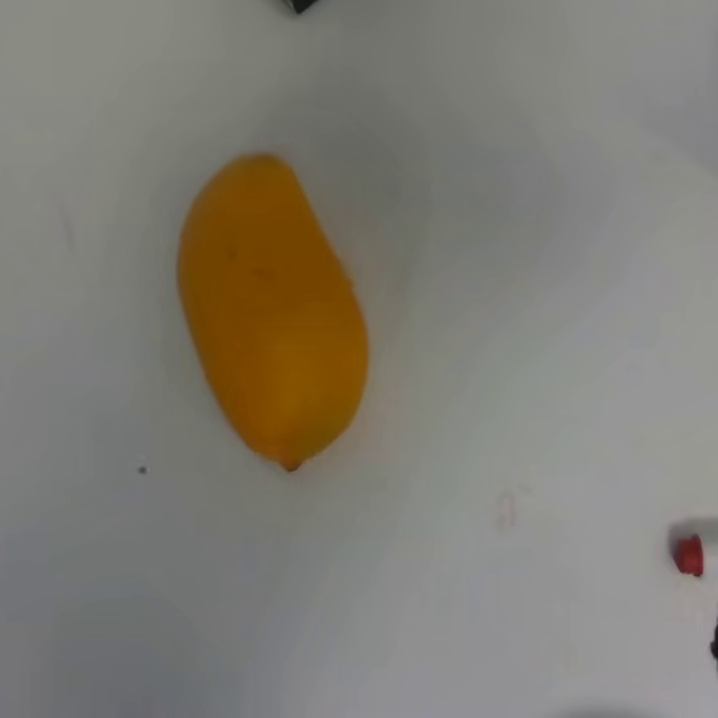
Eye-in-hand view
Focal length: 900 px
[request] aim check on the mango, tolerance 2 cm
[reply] no
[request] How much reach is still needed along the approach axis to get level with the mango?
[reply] around 20.5 cm
